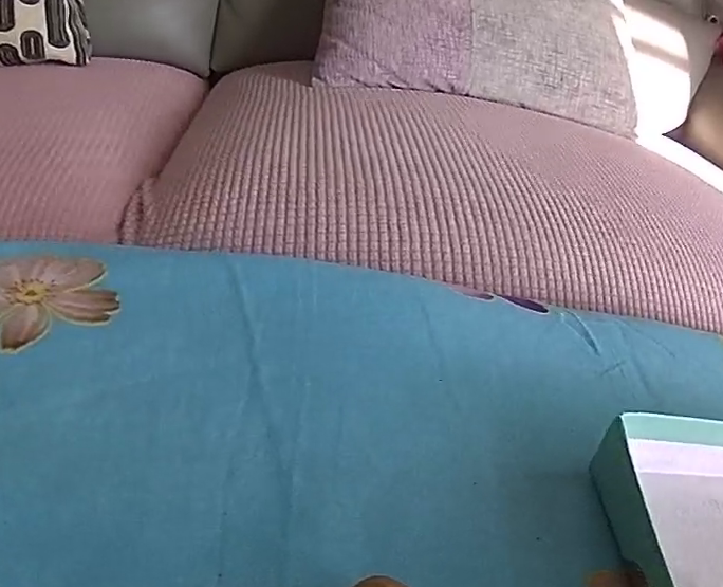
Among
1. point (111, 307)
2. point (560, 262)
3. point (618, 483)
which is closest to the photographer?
point (618, 483)

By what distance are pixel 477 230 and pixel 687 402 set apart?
182 mm

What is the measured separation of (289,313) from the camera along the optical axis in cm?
30.8

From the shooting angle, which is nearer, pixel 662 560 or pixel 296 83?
pixel 662 560

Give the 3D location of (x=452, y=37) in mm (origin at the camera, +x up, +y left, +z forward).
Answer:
(287, -109, 679)

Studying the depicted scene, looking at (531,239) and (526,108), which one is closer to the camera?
(531,239)

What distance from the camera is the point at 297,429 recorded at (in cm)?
24.7

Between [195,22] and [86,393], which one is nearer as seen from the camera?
[86,393]

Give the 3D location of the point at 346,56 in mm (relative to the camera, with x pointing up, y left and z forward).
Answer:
(261, 7, 680)

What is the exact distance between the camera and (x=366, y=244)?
0.410 meters

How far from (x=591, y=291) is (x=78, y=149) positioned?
40.0 centimetres

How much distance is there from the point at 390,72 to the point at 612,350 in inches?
17.55

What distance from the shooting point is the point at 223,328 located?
0.291 meters

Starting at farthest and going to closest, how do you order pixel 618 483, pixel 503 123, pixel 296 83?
pixel 296 83 > pixel 503 123 > pixel 618 483

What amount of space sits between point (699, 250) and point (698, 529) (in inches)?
12.48

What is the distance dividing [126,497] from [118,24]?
2.482ft

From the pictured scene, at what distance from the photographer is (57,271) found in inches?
12.25

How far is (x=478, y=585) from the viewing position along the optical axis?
0.204 meters

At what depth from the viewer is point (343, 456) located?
240 millimetres

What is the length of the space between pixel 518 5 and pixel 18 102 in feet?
1.779

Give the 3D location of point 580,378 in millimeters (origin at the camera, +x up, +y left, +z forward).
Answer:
(-37, -111, 314)

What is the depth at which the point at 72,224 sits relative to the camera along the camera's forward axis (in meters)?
0.412

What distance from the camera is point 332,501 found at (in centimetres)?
22.2
